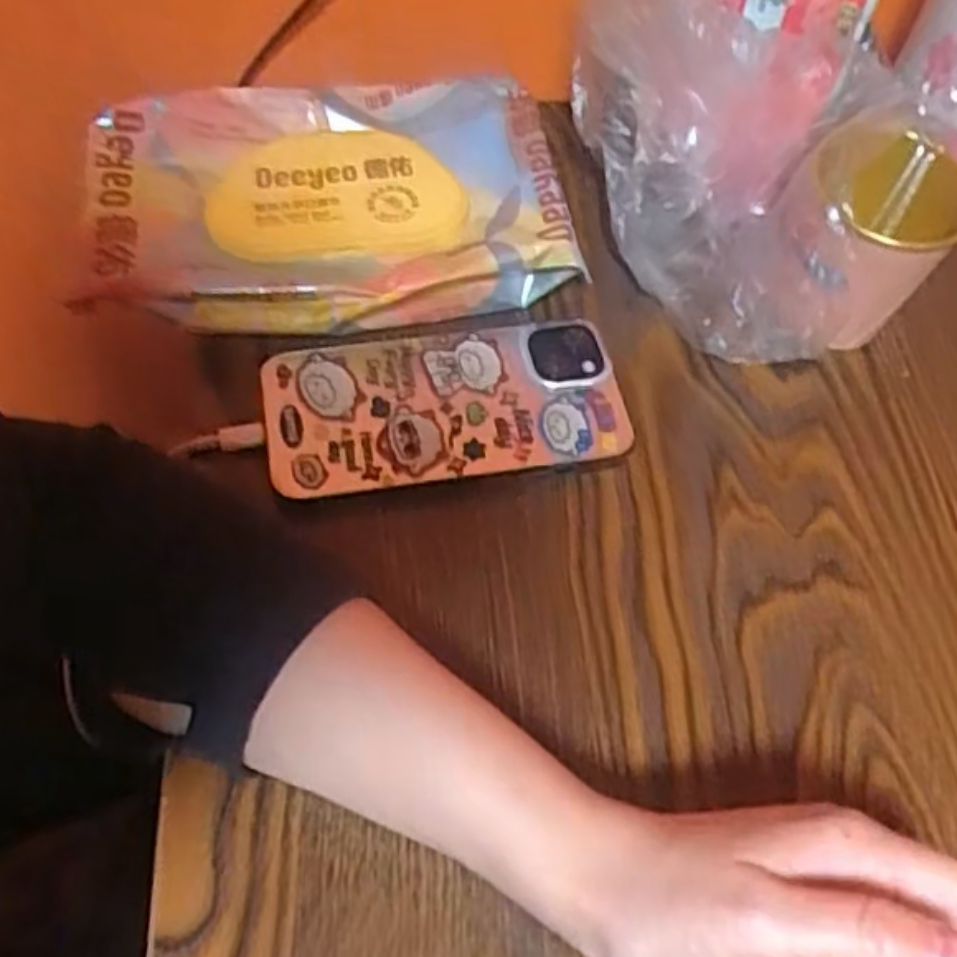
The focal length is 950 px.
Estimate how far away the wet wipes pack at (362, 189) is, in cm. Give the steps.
Edge pixels: (83, 218), (565, 198)
Physical size across the view ≈ 21.9 cm
Size in the image = √((565 - 83)² + (218 - 198)²) = 482 px
Depth = focal length · physical size / size in the image = 950 · 21.9 / 482 = 43.2 cm
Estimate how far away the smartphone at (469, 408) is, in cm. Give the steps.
Edge pixels: (264, 429), (619, 384)
Physical size across the view ≈ 15.1 cm
Size in the image = √((619 - 264)² + (429 - 384)²) = 358 px
Depth = focal length · physical size / size in the image = 950 · 15.1 / 358 = 40.1 cm
